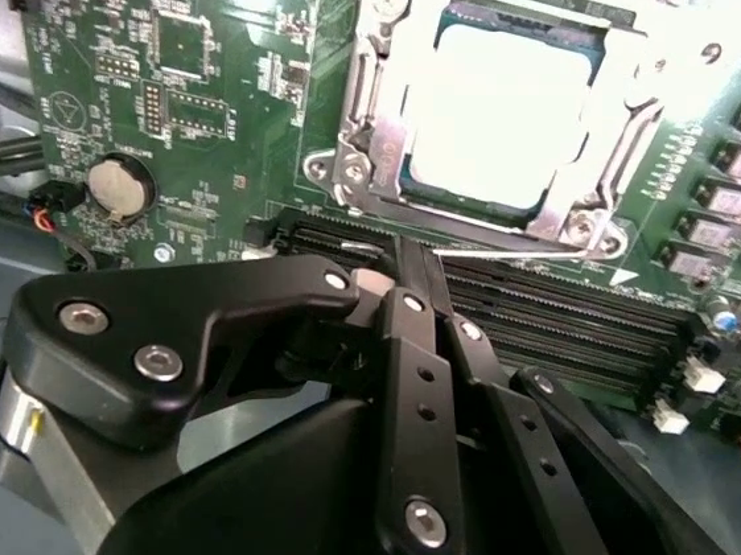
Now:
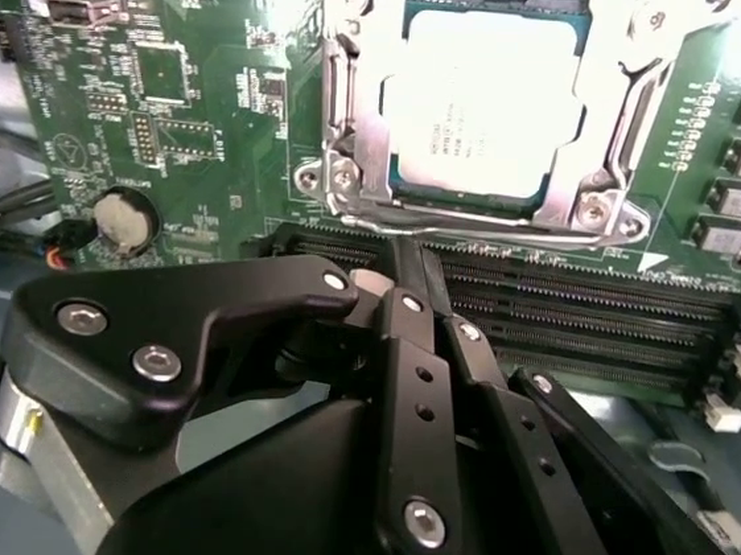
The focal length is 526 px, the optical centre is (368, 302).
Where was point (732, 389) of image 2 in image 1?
[680, 395]
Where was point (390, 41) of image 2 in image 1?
[420, 48]
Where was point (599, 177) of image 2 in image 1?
[589, 197]
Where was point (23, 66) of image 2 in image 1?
[30, 17]
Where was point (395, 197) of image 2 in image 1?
[402, 195]
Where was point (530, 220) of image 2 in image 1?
[523, 229]
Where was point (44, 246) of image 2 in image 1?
[30, 206]
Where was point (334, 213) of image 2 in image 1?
[340, 204]
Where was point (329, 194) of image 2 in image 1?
[337, 185]
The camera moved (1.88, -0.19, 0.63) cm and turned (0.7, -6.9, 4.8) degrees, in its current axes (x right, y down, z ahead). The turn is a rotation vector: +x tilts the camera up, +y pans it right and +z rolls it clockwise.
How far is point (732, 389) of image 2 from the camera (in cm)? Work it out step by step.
Same point in image 1: (680, 395)
Lens distortion: small
Without the rotation = (680, 395) rotated by (-0.7, 6.9, -4.8) degrees = (781, 378)
Disparity in x = 781 - 732 = 49 px
Pixels from centre = 781 - 368 = 413 px
Depth = (focal length * move right - pixels from centre * move ahead) / disparity = (526 * 1.88 - 413 * 0.63) / 49 = (988.88 - 260.19) / 49 = 728.69 / 49 = 14.9 cm
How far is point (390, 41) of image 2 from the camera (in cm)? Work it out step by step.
Same point in image 1: (420, 48)
Lens distortion: small
Without the rotation = (420, 48) rotated by (-0.7, 6.9, -4.8) degrees = (463, 46)
Disparity in x = 463 - 390 = 73 px
Pixels from centre = 463 - 368 = 95 px
Depth = (focal length * move right - pixels from centre * move ahead) / disparity = (526 * 1.88 - 95 * 0.63) / 73 = (988.88 - 59.85) / 73 = 929.03 / 73 = 12.7 cm
